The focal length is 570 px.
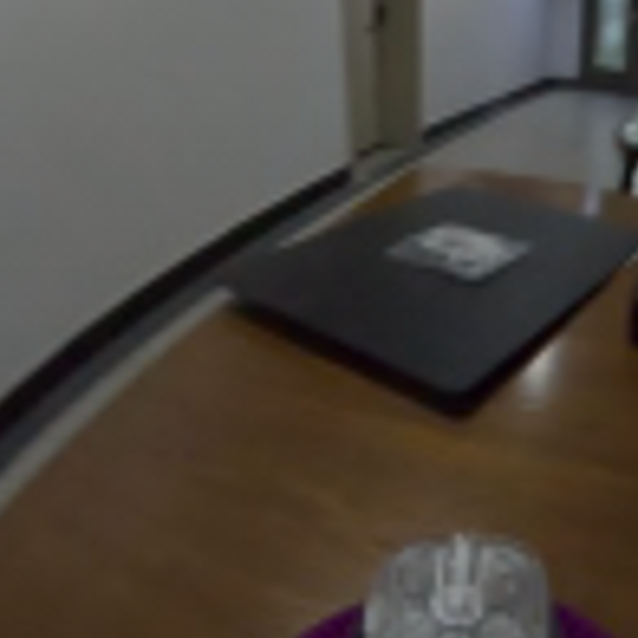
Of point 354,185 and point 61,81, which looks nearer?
point 61,81

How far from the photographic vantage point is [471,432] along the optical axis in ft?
0.907

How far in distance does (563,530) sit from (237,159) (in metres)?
2.326

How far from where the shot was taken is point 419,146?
3.720m

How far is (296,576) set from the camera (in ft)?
0.716

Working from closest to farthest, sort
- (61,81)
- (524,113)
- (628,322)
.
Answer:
(628,322), (61,81), (524,113)

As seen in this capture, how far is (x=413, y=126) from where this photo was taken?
3.658 metres

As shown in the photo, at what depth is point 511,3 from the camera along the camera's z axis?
453.1 centimetres

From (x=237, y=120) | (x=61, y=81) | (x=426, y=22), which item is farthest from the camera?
(x=426, y=22)

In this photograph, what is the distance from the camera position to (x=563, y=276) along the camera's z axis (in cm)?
39.2

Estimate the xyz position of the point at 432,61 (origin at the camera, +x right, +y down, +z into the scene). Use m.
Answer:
(0.685, -1.811, 3.633)

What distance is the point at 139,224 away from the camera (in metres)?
2.003

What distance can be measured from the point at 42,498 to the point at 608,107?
245.08 inches

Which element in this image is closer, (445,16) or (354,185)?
(354,185)

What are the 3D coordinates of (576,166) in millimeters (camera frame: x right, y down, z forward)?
(1557, -1022, 3263)

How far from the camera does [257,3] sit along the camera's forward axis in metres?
2.143

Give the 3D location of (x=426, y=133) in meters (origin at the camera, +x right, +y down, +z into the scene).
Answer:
(0.699, -1.335, 3.866)

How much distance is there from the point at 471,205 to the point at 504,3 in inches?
196.08

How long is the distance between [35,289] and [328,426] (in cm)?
167.7

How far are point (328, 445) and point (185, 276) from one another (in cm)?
205.7

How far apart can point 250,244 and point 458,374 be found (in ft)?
7.623

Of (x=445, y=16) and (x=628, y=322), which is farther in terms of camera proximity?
(x=445, y=16)

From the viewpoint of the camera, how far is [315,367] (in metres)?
0.348
